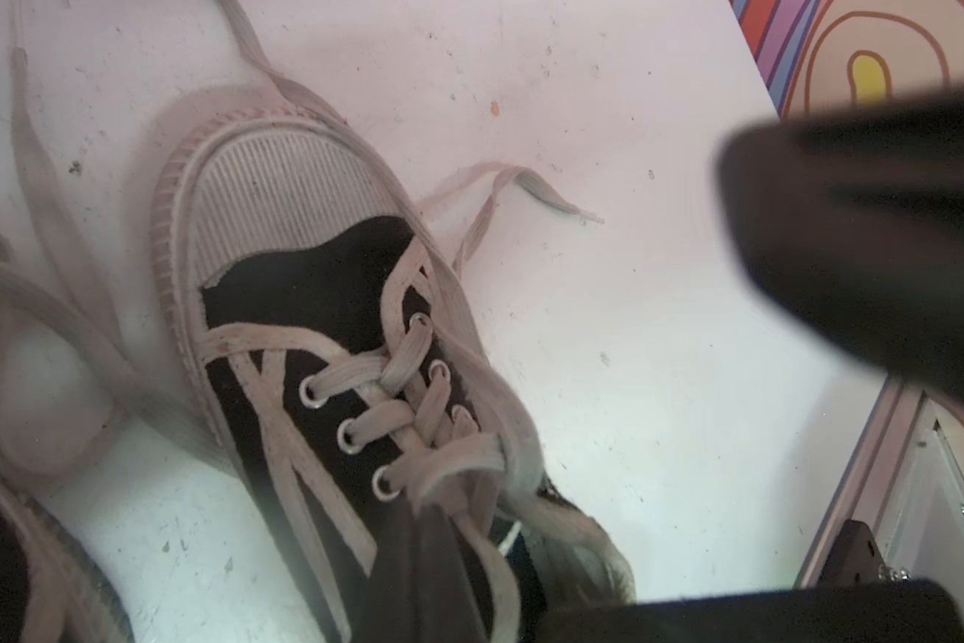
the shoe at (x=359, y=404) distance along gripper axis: 4.9 centimetres
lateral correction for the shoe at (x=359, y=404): left
